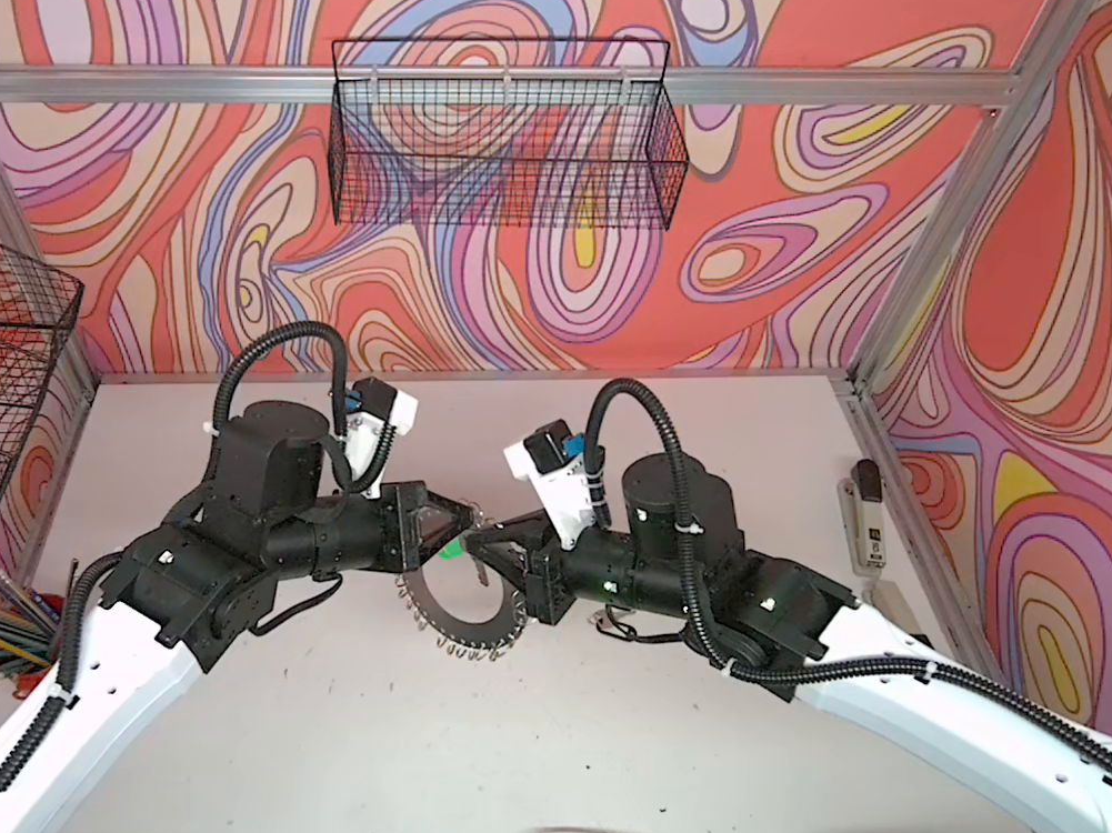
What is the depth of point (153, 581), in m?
0.49
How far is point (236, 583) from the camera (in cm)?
49.7
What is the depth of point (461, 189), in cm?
105.5
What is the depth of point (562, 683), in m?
0.93
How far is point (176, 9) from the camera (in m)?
0.89
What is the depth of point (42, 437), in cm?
116.7
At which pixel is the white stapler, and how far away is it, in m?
(864, 491), 1.057 m
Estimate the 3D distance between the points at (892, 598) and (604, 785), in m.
0.42
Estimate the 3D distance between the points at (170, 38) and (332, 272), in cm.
35.1
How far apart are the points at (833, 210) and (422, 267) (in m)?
0.55
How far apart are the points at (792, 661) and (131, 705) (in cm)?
39.8
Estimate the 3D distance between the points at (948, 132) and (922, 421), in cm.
38.5
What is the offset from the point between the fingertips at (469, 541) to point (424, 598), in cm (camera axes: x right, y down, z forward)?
-4.0, 5.8, 5.3
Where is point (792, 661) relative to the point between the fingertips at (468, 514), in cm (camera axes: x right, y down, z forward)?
19.9, 8.0, -16.9
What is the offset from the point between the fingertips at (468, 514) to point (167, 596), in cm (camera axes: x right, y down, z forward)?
-18.3, 3.4, -20.0
